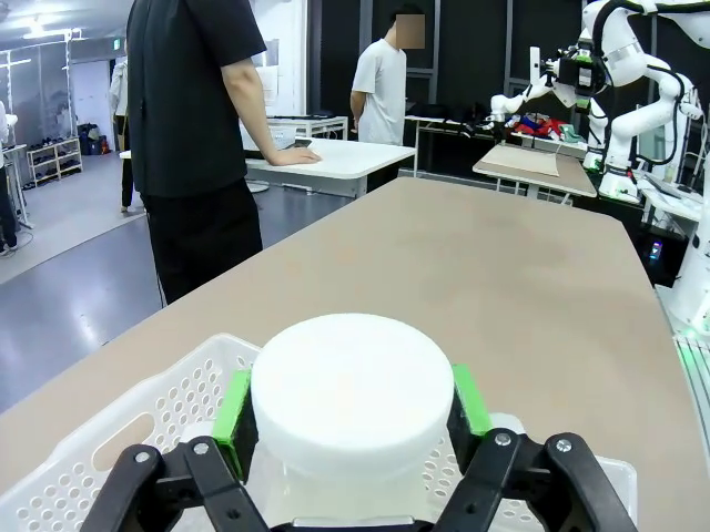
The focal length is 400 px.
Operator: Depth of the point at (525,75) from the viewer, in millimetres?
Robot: 3919 millimetres, roughly.
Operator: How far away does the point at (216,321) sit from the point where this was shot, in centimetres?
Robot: Somewhere near 41.8 centimetres.
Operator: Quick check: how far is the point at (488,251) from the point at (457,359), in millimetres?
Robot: Estimated: 295 millimetres.
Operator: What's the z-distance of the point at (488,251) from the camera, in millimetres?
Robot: Somewhere near 617 millimetres.
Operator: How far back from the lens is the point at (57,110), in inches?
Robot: Roughly 196.9 inches.
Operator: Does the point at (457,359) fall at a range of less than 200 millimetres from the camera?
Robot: no
